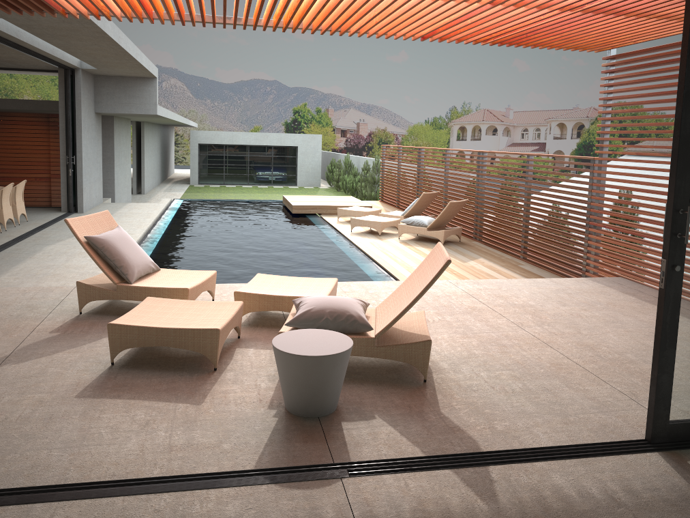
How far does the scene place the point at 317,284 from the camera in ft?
17.8

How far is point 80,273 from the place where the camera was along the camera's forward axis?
26.4 ft

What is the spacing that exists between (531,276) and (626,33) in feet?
11.8

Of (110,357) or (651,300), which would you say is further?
(651,300)

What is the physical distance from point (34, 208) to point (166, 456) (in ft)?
42.8

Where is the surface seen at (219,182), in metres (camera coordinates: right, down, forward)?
(-6.52, -3.98, 31.17)

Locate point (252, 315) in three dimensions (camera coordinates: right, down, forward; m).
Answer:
(-0.82, 0.50, 5.39)

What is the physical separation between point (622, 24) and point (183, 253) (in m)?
6.91

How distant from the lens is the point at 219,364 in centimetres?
424

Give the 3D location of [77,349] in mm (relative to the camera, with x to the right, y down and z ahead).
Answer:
(-1940, 653, 4433)

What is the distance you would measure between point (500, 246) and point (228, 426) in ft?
26.4

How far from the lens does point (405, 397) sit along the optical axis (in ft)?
12.5

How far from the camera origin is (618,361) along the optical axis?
14.9ft

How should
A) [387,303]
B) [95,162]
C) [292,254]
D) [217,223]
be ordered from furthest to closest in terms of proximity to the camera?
[95,162]
[217,223]
[292,254]
[387,303]

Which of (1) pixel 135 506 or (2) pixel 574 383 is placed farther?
(2) pixel 574 383

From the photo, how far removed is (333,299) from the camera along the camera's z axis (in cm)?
428

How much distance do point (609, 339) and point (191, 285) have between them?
3.53 meters

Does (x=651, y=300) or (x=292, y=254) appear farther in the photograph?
(x=292, y=254)

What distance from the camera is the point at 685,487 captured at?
2890 mm

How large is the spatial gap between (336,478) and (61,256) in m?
7.57

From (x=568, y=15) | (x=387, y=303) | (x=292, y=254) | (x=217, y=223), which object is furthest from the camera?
(x=217, y=223)

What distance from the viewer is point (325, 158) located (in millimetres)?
36593

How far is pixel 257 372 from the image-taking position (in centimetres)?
413
